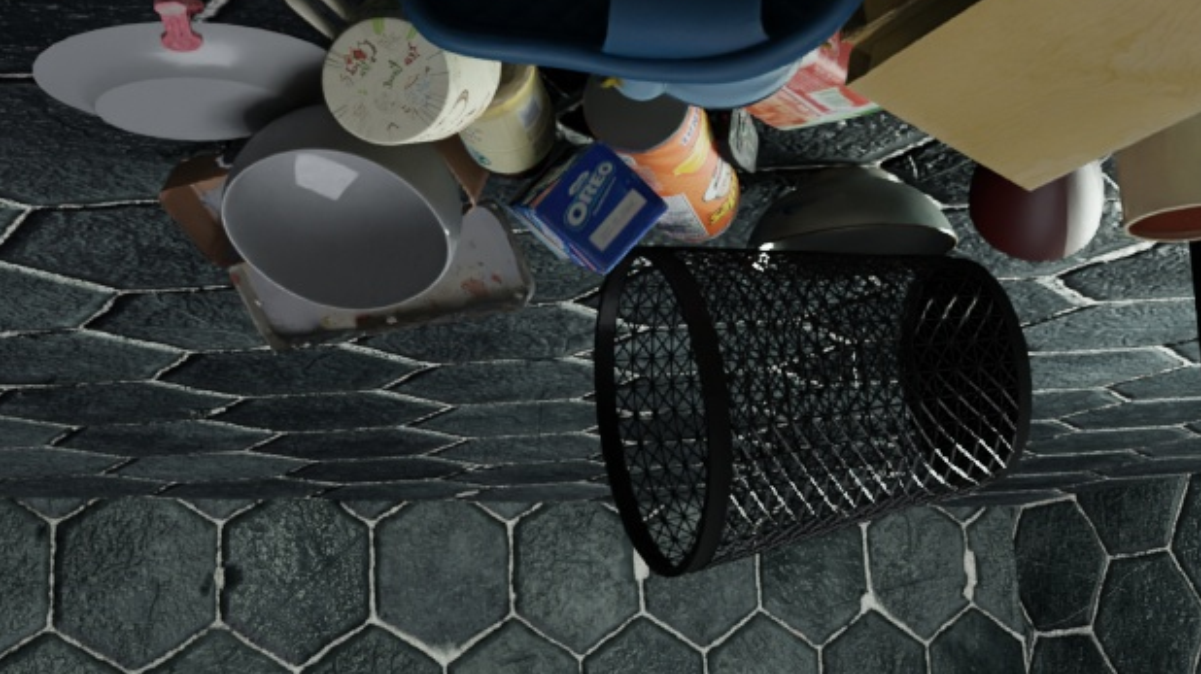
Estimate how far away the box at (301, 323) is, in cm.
112.3
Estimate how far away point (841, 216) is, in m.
1.238
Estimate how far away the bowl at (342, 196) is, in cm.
102.5
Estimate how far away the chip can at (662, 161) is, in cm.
108.7
